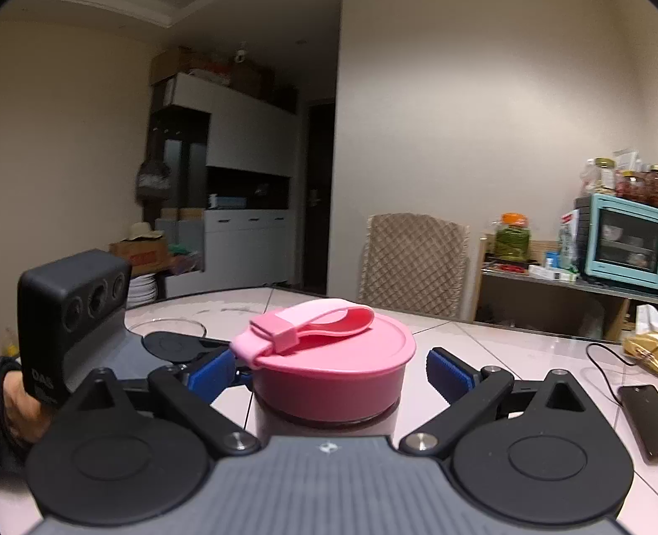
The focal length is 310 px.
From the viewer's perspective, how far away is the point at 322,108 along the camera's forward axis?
2.993 m

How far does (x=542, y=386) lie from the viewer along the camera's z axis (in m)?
0.076

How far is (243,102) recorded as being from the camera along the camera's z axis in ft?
7.721

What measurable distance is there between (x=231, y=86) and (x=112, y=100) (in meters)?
1.003

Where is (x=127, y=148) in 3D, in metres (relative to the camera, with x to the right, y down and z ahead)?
(-1.501, -0.904, 1.841)

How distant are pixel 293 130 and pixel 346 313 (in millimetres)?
3238

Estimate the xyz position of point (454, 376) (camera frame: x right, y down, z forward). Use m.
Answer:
(0.049, 0.043, 0.110)

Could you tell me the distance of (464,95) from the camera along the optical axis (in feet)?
3.751

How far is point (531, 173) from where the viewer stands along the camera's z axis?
1066 millimetres

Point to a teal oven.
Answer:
(625, 242)

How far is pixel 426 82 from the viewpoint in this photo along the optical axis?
3.982 feet

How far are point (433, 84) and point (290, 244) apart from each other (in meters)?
2.334

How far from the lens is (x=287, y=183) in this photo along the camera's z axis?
321.2 centimetres

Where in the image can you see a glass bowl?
(168, 326)

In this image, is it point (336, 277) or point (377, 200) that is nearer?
point (377, 200)

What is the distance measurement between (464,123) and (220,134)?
6.090ft

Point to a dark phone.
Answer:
(642, 418)

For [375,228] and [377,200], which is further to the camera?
[377,200]

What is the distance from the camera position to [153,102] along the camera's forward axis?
6.203 ft

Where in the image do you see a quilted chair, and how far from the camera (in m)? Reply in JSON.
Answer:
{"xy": [412, 267], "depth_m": 1.218}

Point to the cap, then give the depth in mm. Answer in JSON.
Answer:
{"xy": [333, 372], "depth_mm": 121}

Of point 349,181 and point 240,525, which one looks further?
point 349,181
